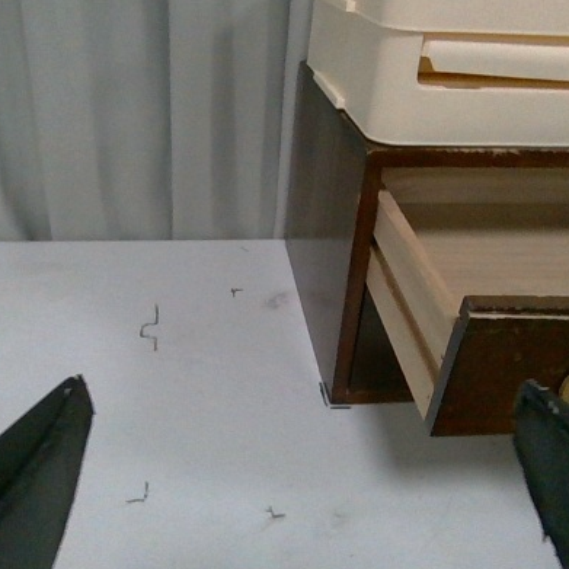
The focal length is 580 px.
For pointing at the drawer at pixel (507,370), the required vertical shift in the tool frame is down.
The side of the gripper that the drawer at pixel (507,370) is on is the right.
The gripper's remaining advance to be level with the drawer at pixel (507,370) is 4.8 in.
